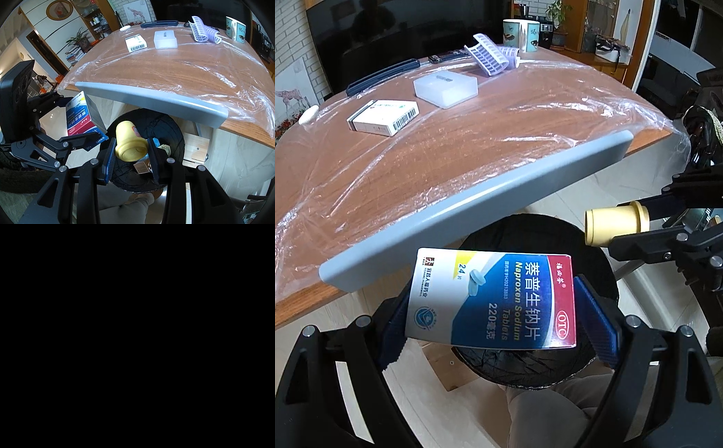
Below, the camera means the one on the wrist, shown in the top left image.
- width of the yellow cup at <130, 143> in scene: 0.03 m.
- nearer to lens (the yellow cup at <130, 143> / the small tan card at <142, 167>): The yellow cup.
